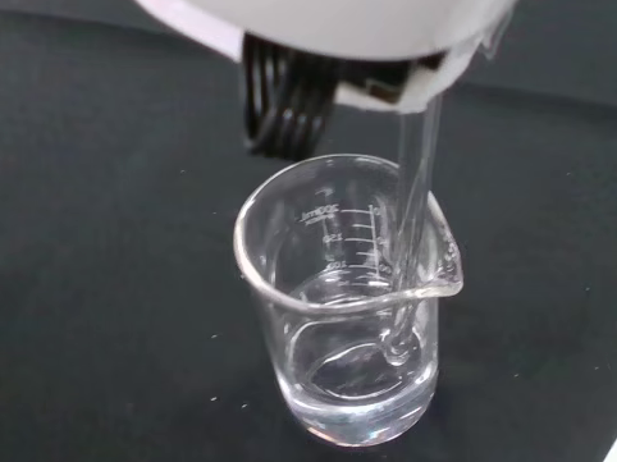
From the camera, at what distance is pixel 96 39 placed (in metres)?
0.492

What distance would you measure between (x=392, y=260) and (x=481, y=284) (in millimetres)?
65

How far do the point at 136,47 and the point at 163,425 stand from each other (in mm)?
255

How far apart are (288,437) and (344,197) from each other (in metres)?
0.100

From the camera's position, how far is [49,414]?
329 mm

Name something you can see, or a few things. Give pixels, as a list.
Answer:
- small clear glass beaker (350, 302)
- thin glass rod (414, 213)

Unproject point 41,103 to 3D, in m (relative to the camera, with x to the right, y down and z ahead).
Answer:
(-0.154, -0.074, 0.458)

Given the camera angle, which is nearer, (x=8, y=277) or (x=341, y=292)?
(x=341, y=292)

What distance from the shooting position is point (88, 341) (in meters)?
0.350

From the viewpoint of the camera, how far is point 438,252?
250mm

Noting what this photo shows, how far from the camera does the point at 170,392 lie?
12.91 inches

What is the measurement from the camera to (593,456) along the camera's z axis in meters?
0.289

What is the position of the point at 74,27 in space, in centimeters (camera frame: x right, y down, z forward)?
(-14.8, -13.0, 50.3)

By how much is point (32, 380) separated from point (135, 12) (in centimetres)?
26.4

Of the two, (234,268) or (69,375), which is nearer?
(69,375)

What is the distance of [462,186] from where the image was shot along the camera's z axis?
380 millimetres

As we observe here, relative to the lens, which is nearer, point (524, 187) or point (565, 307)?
point (565, 307)

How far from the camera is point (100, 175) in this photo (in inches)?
16.33
